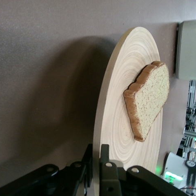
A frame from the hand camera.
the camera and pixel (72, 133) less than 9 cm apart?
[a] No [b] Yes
[a] No
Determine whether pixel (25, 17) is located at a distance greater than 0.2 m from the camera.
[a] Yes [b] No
[b] No
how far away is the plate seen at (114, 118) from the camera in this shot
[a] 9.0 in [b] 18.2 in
[a] 9.0 in
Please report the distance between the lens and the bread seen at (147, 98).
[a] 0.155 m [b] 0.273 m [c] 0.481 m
[b] 0.273 m
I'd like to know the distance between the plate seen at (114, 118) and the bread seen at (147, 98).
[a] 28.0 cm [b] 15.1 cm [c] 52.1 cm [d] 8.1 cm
[d] 8.1 cm
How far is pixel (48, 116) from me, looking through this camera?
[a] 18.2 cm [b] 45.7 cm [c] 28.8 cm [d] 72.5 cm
[a] 18.2 cm
